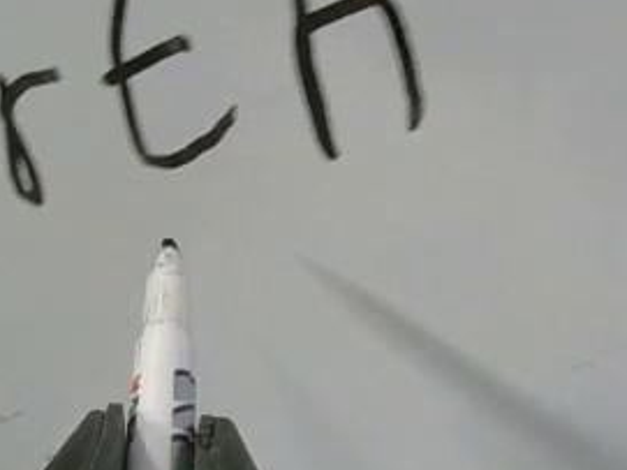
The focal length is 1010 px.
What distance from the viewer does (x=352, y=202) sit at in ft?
0.711

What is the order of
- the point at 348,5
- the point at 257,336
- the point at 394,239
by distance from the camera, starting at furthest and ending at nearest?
the point at 257,336 → the point at 394,239 → the point at 348,5

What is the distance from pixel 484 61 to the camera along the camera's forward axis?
197 mm

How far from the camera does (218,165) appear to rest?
21.9 centimetres

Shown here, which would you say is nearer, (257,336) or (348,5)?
(348,5)

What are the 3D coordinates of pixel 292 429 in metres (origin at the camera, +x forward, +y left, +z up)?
(0.251, 0.006, -0.049)

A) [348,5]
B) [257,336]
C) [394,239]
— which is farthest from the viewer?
[257,336]

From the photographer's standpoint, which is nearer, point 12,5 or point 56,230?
point 12,5

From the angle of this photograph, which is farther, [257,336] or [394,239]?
[257,336]

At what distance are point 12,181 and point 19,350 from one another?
51 mm

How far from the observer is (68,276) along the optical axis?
243 mm

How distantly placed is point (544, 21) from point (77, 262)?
11.9cm

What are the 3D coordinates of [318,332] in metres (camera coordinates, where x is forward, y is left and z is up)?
(0.235, -0.001, -0.023)

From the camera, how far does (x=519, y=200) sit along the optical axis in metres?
0.209

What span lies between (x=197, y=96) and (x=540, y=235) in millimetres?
76

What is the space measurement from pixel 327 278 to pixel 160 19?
0.067 m

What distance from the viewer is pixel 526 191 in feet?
0.682

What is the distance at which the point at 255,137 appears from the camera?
21.4 centimetres

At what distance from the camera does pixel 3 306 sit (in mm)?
252

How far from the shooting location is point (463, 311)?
224 mm

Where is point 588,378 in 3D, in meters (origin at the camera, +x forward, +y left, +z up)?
(0.226, -0.060, -0.032)

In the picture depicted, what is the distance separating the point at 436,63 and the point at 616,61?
0.032m

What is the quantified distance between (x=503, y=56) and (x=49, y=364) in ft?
0.457
